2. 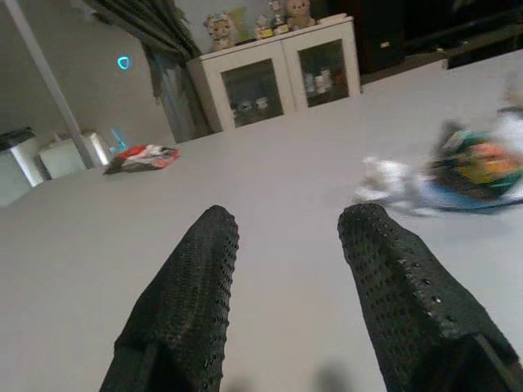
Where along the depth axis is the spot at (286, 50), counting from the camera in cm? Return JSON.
{"value_cm": 129.8}
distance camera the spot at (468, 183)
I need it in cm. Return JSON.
{"value_cm": 23.0}
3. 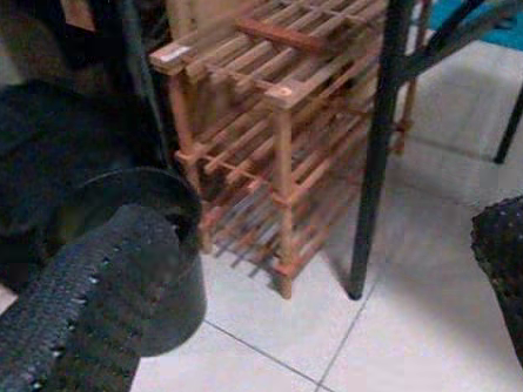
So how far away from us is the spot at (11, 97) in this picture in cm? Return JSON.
{"value_cm": 105.1}
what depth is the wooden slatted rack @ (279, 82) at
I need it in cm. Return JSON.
{"value_cm": 67.8}
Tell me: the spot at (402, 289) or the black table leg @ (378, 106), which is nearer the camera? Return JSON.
{"value": "black table leg @ (378, 106)"}
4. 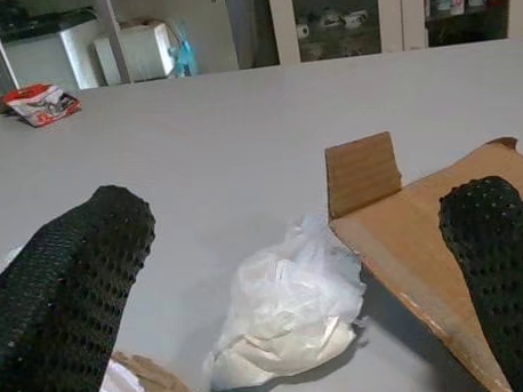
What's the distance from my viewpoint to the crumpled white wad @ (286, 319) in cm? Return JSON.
{"value_cm": 16.3}
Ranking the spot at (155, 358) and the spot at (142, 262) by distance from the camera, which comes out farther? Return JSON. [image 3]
{"value": "spot at (155, 358)"}
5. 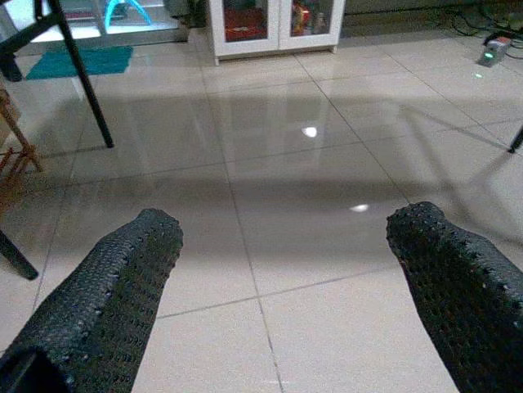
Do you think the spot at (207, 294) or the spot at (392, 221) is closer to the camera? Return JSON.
{"value": "spot at (392, 221)"}
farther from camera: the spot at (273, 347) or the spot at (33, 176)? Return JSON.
{"value": "spot at (33, 176)"}
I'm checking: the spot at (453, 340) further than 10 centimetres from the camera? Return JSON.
{"value": false}
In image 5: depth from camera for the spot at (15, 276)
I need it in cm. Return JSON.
{"value_cm": 82.7}
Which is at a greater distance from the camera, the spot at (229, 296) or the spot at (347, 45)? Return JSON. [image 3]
{"value": "spot at (229, 296)"}
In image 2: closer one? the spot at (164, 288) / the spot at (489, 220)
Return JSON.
{"value": "spot at (164, 288)"}
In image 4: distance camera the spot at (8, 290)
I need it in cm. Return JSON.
{"value_cm": 6.3}
